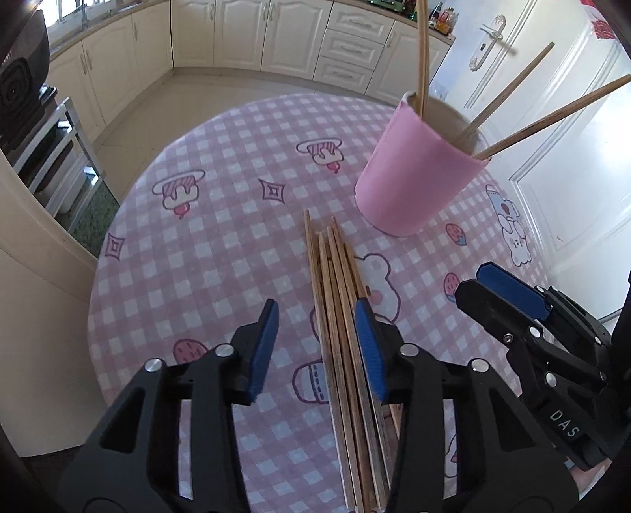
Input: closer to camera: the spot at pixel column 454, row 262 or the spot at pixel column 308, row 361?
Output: The spot at pixel column 308, row 361.
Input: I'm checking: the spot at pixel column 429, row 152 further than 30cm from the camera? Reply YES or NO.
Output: NO.
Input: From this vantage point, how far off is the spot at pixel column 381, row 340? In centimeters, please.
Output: 8.6cm.
